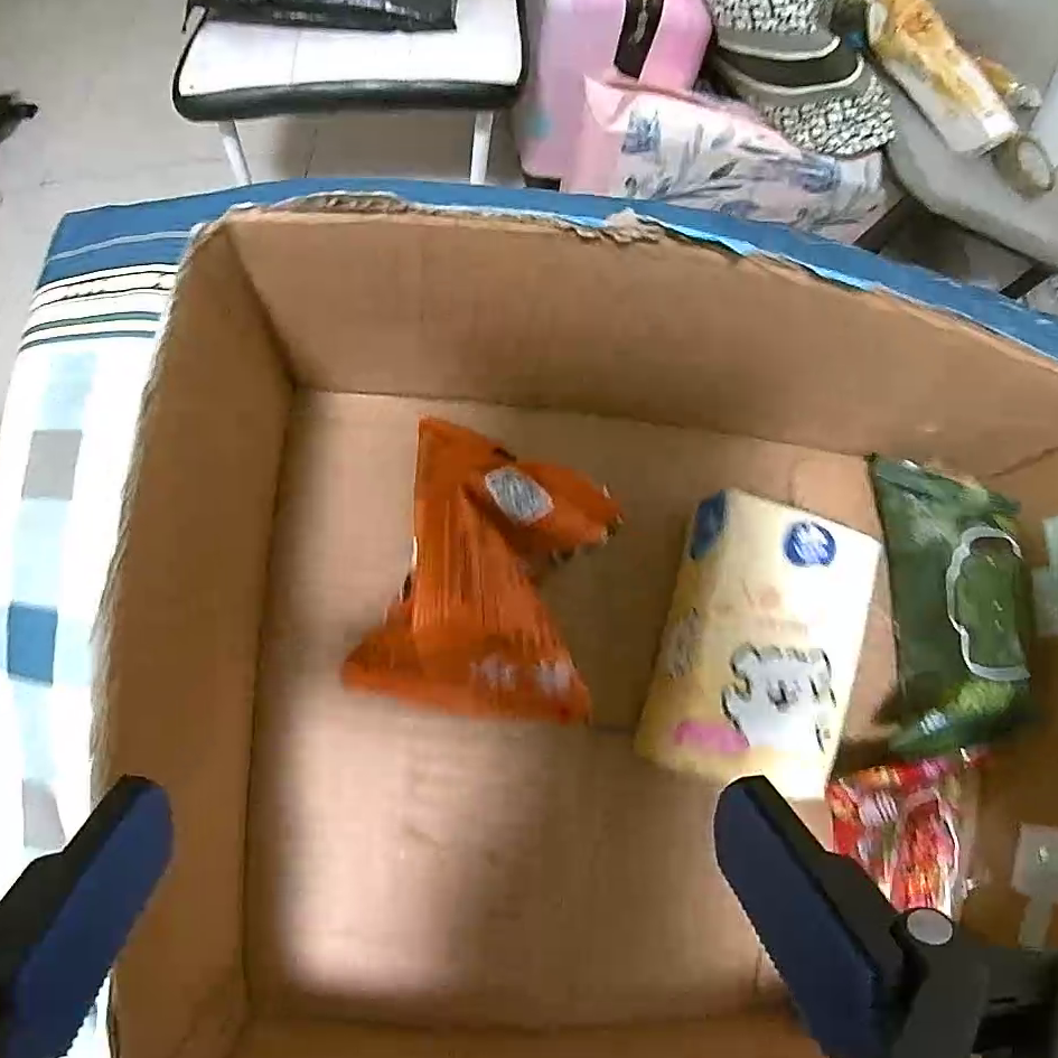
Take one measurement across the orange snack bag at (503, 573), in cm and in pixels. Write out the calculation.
Physical size: about 8.0 cm
Edge pixels: (460, 714), (537, 463)
Apparent size = sqrt((537 - 460)^2 + (714 - 463)^2) = 263 px
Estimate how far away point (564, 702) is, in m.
0.200
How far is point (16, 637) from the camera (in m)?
0.242
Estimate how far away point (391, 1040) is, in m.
0.210
